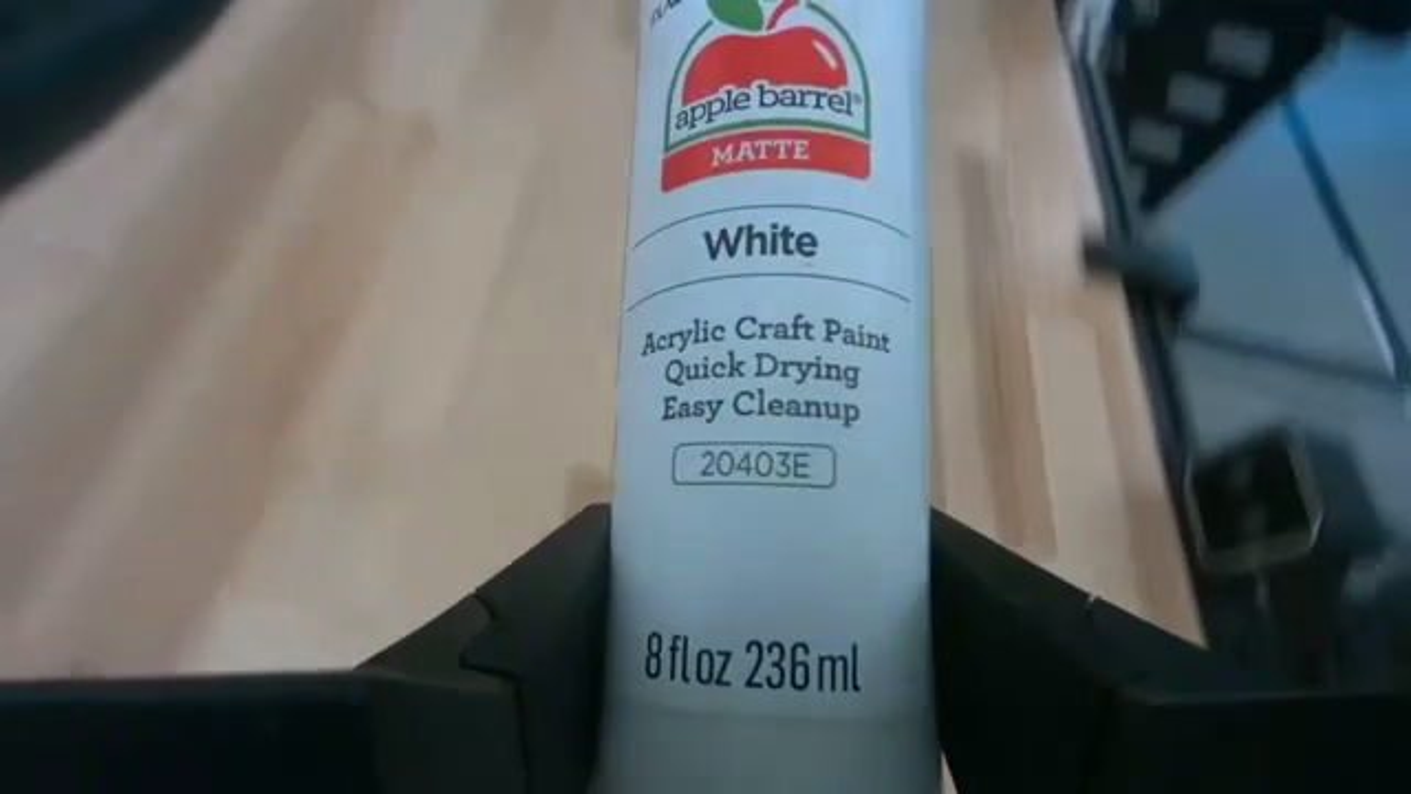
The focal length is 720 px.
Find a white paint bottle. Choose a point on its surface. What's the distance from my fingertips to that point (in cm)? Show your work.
Where the fingertips would meet: pixel (776, 528), depth ~ 11.0 cm
White paint bottle: pixel (772, 506), depth ~ 8.1 cm
Forward = object depth - fingertip depth = 8.1 - 11.0 = -2.9 cm
Right of the fingertips ~ -0.3 cm
Down from the fingertips ~ -0.8 cm
Straight-line distance = sqrt(forward**2 + right**2 + down**2) = sqrt((-2.9)**2 + (-0.3)**2 + (-0.8)**2) = 3.0 cm
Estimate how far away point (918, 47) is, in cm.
10.4
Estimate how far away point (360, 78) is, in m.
0.306
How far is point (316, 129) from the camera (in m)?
0.288
